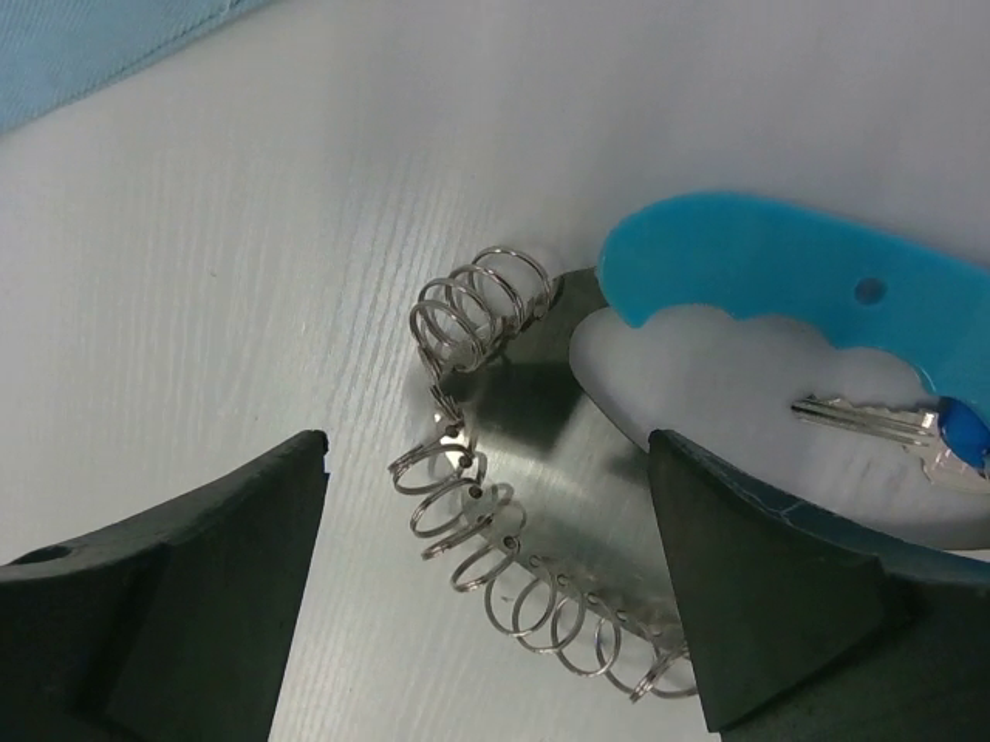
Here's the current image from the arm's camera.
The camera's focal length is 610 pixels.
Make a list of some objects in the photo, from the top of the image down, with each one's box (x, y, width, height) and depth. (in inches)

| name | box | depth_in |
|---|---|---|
| blue handled metal tool | [599, 193, 391, 277] | 5.6 |
| key | [790, 396, 200, 99] | 5.8 |

